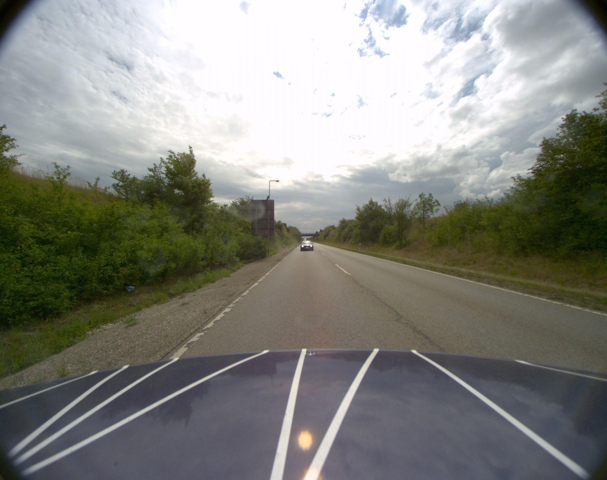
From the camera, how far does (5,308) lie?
4.15 meters

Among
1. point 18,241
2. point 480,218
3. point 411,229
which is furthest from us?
point 411,229

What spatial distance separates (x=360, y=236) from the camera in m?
38.7

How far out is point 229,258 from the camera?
52.1 feet

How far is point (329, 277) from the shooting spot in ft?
30.3

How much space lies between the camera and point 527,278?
8317 mm

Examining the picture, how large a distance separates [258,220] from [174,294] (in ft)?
49.8

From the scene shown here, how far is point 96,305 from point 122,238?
9.98 feet

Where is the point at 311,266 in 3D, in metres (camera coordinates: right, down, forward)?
(0.40, 1.49, 13.09)

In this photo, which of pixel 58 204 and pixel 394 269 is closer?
pixel 58 204

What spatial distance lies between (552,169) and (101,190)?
80.6 ft

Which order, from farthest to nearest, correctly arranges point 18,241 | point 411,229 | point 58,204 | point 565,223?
1. point 411,229
2. point 565,223
3. point 58,204
4. point 18,241

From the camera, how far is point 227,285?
29.3ft

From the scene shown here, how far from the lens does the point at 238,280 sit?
9.93 metres

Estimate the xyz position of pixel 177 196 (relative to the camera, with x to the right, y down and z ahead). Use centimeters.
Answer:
(-1068, -381, 1789)

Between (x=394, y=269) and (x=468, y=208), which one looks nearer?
(x=394, y=269)

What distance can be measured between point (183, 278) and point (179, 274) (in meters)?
0.57

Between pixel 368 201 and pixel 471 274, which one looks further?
pixel 368 201

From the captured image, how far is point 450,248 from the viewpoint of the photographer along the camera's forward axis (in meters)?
15.4

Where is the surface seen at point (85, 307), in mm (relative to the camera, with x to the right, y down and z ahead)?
(-5656, 1678, 5499)

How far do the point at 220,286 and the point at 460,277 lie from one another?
980cm

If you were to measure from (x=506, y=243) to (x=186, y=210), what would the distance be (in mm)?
20701

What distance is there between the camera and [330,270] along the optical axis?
443 inches
